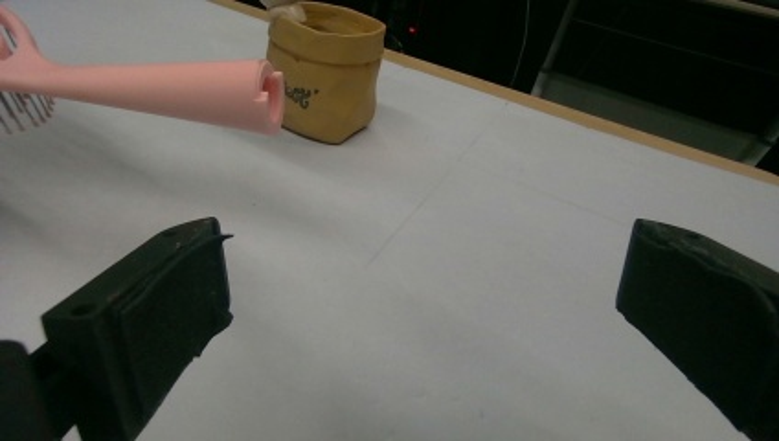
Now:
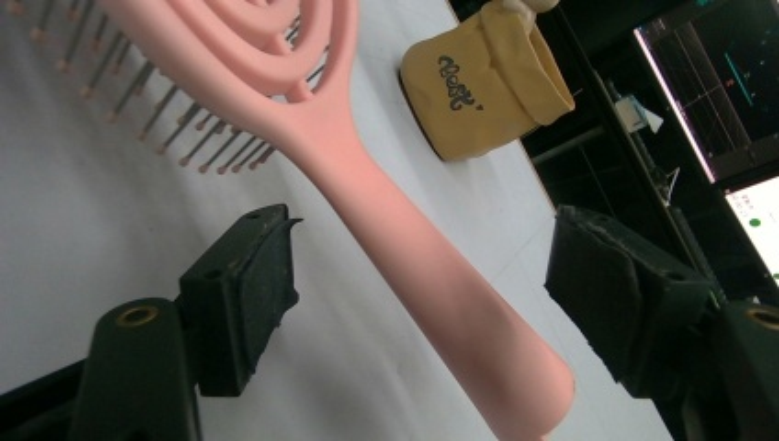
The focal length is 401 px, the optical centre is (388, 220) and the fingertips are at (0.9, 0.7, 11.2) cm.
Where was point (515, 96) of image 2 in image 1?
[325, 63]
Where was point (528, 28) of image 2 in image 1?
[297, 17]
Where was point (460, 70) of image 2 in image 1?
[287, 81]
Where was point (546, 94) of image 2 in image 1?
[340, 43]
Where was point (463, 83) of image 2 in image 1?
[295, 86]
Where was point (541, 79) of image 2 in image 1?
[326, 39]
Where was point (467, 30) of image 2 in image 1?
[271, 54]
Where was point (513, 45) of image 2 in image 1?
[295, 37]
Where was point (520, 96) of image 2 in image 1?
[327, 60]
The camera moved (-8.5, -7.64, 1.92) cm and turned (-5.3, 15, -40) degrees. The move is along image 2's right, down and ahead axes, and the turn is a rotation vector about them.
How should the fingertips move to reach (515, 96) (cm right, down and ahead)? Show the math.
In image 1: (325, 63)
Lens distortion: small
Without the rotation = (325, 63) rotated by (5.3, -15, 40) degrees = (358, -27)
Parallax in x = 358 - 515 = -157 px
Pixels from centre = 358 - 388 = -30 px
Depth = (focal length × move right - pixels from centre × move ahead) / parallax = (401 × (-8.5) - (-30) × 1.92) / (-157) = (-3408.5 - (-57.6)) / (-157) = -3350.9 / (-157) = 21.3 cm
Right of the camera = (x - centre x) × depth / focal length = (515 - 388) × 21.3 / 401 = 6.7 cm
Down from the camera = (y - centre y) × depth / focal length = (96 - 220) × 21.3 / 401 = -6.6 cm
Offset = (right, down, depth) - fingertips = (6.7, -6.6, 21.3) - (0.9, 0.7, 11.2) = (5.8, -7.3, 10.1) cm
Between the fingers? no
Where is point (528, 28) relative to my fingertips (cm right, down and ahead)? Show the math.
In image 1: (297, 17)
Lens distortion: small
Without the rotation = (297, 17) rotated by (5.3, -15, 40) degrees = (367, -90)
Parallax in x = 367 - 528 = -161 px
Pixels from centre = 367 - 388 = -21 px
Depth = (focal length × move right - pixels from centre × move ahead) / parallax = (401 × (-8.5) - (-21) × 1.92) / (-161) = (-3408.5 - (-40.32)) / (-161) = -3368.18 / (-161) = 20.9 cm
Right of the camera = (x - centre x) × depth / focal length = (528 - 388) × 20.9 / 401 = 7.3 cm
Down from the camera = (y - centre y) × depth / focal length = (28 - 220) × 20.9 / 401 = -10.0 cm
Offset = (right, down, depth) - fingertips = (7.3, -10.0, 20.9) - (0.9, 0.7, 11.2) = (6.4, -10.7, 9.7) cm
Between the fingers? no
